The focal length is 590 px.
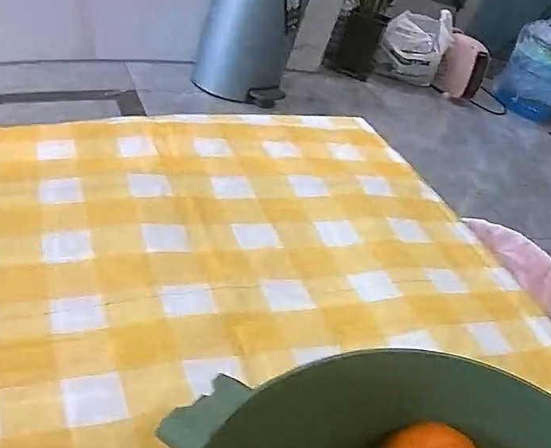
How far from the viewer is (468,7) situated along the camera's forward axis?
220.4 centimetres

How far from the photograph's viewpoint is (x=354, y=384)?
0.205 meters

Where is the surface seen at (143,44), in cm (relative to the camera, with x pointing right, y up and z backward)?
(-36.9, 49.8, -155.6)

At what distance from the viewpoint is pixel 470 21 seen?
2.252m

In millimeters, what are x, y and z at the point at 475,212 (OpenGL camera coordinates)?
(495, 39, -1428)

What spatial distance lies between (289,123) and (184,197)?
17.5 cm

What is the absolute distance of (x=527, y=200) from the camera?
5.192 ft

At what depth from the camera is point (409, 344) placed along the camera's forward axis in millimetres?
334

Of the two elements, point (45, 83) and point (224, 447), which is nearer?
point (224, 447)

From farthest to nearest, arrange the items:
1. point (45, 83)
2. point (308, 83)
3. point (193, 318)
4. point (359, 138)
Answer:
point (308, 83)
point (45, 83)
point (359, 138)
point (193, 318)

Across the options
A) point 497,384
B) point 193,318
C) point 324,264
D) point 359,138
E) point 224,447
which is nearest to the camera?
point 224,447

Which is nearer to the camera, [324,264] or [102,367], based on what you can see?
[102,367]

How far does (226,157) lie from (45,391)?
0.250m

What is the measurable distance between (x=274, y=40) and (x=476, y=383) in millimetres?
1352

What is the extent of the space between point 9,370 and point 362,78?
1.843m

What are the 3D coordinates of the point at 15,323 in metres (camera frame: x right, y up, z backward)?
(-0.133, -0.044, -0.278)

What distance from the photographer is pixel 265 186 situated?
435 millimetres

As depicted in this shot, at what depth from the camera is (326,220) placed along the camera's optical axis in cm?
42.0

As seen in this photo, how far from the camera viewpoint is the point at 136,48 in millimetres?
1558

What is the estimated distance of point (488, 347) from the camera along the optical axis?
351 millimetres

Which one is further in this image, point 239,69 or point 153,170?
point 239,69

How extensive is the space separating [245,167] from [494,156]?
1515mm

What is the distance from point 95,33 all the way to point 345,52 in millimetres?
818
